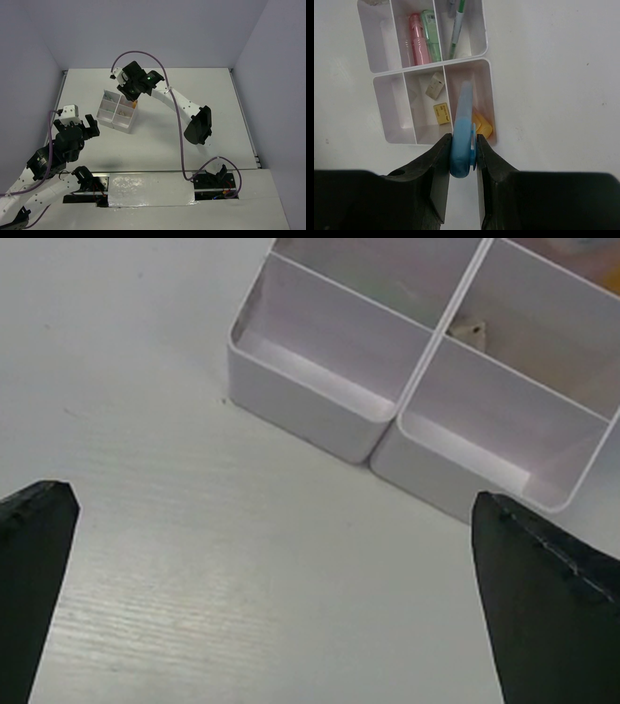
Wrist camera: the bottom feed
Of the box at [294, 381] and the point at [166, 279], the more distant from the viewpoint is the point at [166, 279].
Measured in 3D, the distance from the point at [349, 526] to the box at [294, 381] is 9.6 centimetres.
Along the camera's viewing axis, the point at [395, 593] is 41.1 centimetres out.
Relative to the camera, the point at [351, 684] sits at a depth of 39.4 centimetres.
